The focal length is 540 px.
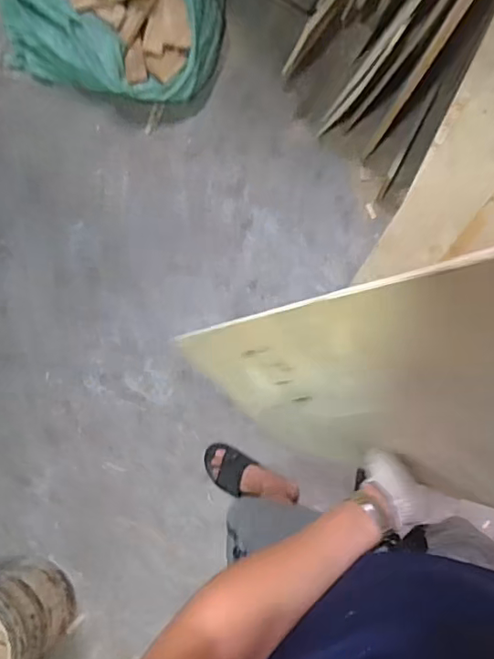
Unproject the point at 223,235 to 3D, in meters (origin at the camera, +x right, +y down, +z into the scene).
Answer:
(-0.049, -0.227, 1.462)

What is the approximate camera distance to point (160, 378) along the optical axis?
1.412 metres

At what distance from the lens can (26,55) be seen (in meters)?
1.502

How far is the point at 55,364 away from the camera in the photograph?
4.772ft

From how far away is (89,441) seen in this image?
1.416 meters

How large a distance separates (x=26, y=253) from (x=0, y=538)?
72.9 centimetres

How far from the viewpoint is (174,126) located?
149.6cm

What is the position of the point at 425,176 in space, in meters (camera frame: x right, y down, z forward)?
(0.368, -0.301, 1.108)

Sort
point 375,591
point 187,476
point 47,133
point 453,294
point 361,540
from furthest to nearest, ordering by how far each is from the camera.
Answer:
point 47,133 → point 187,476 → point 361,540 → point 375,591 → point 453,294

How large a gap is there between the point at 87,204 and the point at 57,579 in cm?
94.0

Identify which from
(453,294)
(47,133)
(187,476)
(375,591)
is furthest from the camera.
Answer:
(47,133)

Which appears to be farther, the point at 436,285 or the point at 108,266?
the point at 108,266

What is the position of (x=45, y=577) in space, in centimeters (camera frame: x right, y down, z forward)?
(-49.3, 62.1, 133.6)

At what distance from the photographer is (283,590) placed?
437 millimetres

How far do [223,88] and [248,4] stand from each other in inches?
7.96

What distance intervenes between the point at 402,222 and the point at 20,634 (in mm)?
1173

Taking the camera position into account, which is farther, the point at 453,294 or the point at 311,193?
the point at 311,193

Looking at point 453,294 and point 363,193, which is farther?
point 363,193

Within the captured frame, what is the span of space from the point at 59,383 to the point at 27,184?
0.499m

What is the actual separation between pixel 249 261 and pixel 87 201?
43.3 centimetres

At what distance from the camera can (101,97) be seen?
1.511 meters

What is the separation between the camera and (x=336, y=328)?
0.476 metres

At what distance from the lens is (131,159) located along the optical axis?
1.511 meters
